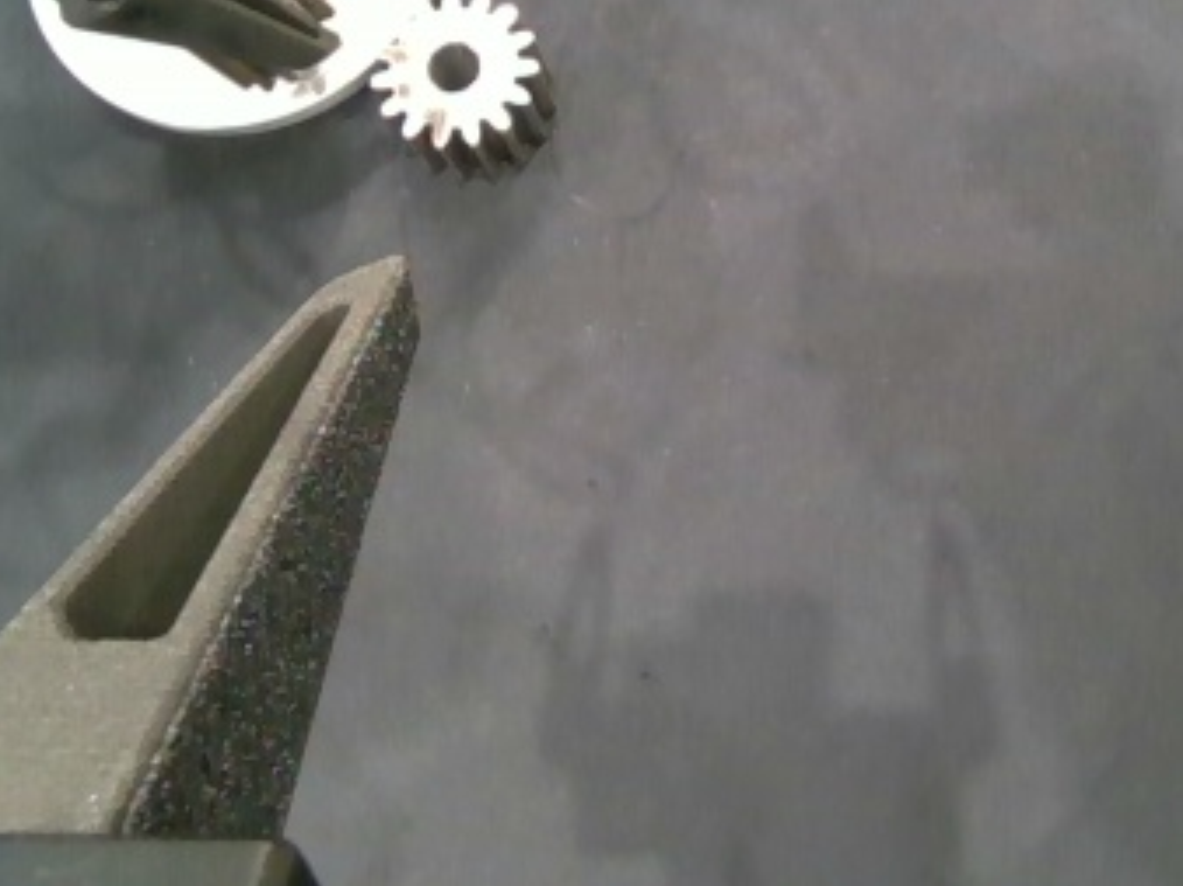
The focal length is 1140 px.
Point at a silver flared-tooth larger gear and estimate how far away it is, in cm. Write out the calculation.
Location: (460, 78)
Edges: (414, 21), (530, 153)
Span in pixels = √((530 − 414)² + (153 − 21)²) = 176 px
True span ≈ 5.3 cm
Depth = focal length × true span / span in pixels = 1140 × 5.3 / 176 = 34.3 cm
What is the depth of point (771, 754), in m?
0.331
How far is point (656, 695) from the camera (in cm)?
33.5
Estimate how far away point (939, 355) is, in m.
0.352
